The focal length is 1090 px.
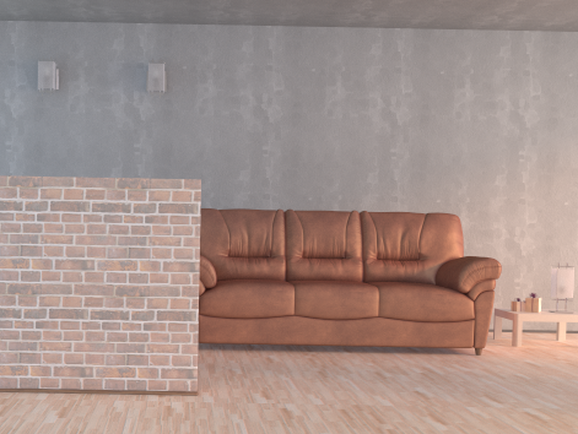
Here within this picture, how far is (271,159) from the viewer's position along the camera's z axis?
899 cm

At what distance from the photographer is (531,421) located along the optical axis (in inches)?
192

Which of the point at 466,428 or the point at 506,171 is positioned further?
the point at 506,171

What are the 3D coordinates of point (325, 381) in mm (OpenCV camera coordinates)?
(198, 894, 5894)

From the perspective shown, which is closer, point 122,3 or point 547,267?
point 122,3

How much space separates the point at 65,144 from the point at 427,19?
3039 millimetres

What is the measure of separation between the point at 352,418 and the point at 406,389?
1001mm

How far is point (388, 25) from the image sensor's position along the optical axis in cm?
895

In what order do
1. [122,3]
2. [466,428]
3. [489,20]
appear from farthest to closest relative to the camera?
[489,20]
[122,3]
[466,428]

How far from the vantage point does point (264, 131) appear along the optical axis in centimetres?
899

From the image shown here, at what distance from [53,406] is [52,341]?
468mm

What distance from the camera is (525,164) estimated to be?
30.2 ft

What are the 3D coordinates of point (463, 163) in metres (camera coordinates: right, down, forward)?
(1.42, -0.43, 9.15)

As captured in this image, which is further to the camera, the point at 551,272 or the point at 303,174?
the point at 303,174

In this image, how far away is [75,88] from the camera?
348 inches

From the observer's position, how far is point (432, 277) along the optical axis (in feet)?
26.1

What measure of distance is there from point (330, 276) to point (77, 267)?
9.65ft

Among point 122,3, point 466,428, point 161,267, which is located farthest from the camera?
point 122,3

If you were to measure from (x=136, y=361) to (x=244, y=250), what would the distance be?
2756 mm

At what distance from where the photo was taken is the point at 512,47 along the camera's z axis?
30.2 ft

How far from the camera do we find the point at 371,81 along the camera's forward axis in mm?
9073

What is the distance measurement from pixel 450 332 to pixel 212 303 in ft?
5.24

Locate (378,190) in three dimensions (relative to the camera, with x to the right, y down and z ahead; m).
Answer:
(0.73, -0.21, 9.07)
